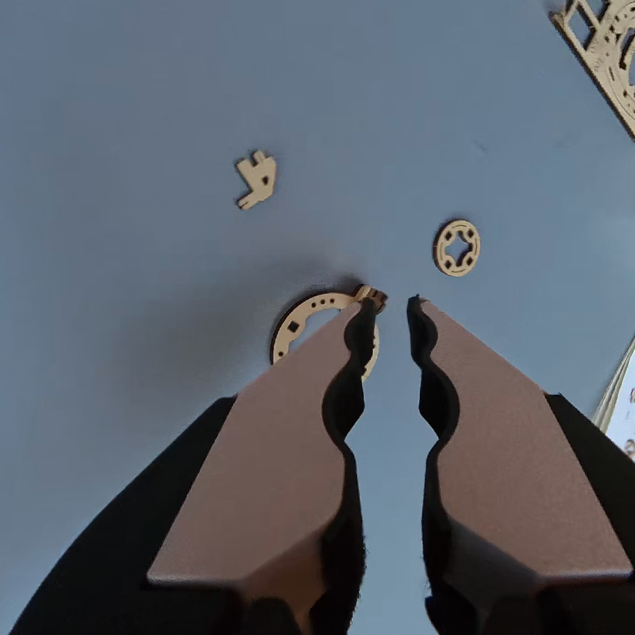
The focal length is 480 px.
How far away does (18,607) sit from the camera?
0.15m

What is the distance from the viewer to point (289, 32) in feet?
0.48

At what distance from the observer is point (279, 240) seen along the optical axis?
6.29 inches

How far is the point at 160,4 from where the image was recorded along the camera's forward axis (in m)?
0.14

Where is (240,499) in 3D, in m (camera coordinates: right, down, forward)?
(-0.011, 0.029, 0.076)

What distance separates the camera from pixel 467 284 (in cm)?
19.4

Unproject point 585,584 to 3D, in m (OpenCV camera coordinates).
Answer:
(0.036, 0.035, 0.056)

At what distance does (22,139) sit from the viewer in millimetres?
131

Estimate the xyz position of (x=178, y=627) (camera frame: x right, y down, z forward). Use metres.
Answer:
(-0.016, 0.038, 0.060)

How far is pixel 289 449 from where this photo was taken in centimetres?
8.4

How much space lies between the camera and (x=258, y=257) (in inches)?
6.24

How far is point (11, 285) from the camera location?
0.449 feet
